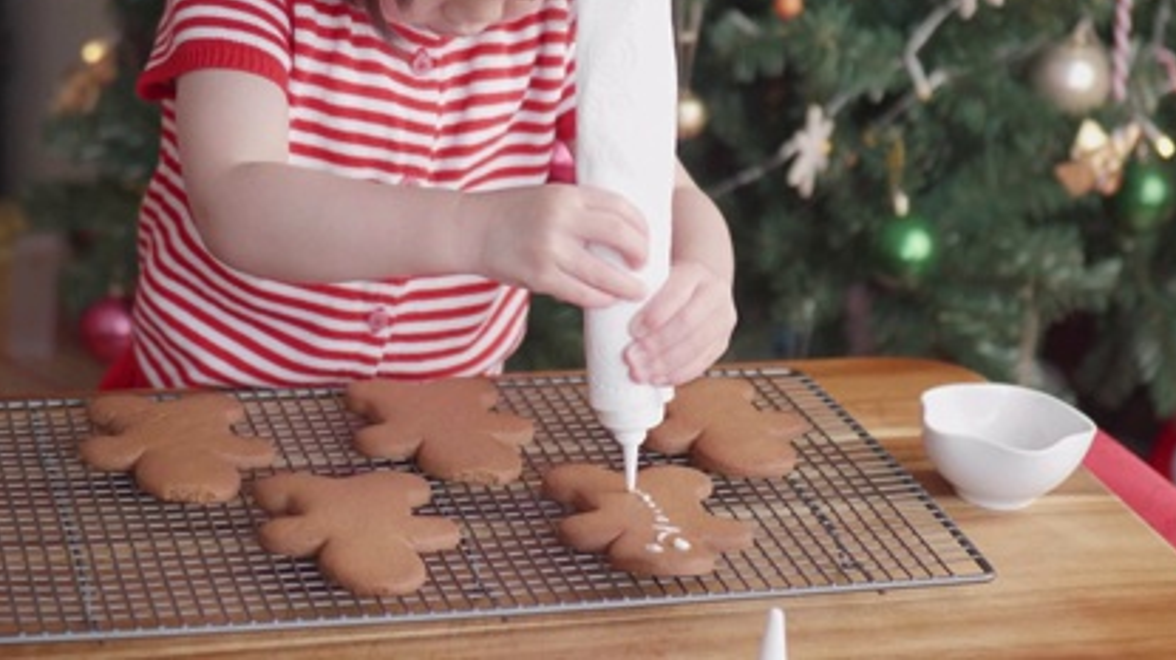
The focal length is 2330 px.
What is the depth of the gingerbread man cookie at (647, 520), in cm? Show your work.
Edges: (556, 526), (753, 531)
Actual size ≈ 10.4 cm
Apparent size = √((753 − 556)² + (531 − 526)²) = 197 px
Distance = focal length × actual size ÷ apparent size = 2330 × 10.4 ÷ 197 = 123.0 cm
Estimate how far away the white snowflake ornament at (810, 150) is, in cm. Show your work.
Edges: (828, 115), (789, 185)
Actual size ≈ 7.9 cm
Apparent size = √((828 − 789)² + (185 − 115)²) = 80 px
Distance = focal length × actual size ÷ apparent size = 2330 × 7.9 ÷ 80 = 230.1 cm
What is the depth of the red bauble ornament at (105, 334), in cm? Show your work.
Edges: (108, 294), (108, 365)
Actual size ≈ 8.2 cm
Apparent size = 365 − 294 = 71 px
Distance = focal length × actual size ÷ apparent size = 2330 × 8.2 ÷ 71 = 269.1 cm
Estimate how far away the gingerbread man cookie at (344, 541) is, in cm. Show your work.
Edges: (258, 537), (461, 532)
Actual size ≈ 10.5 cm
Apparent size = √((461 − 258)² + (537 − 532)²) = 203 px
Distance = focal length × actual size ÷ apparent size = 2330 × 10.5 ÷ 203 = 120.5 cm
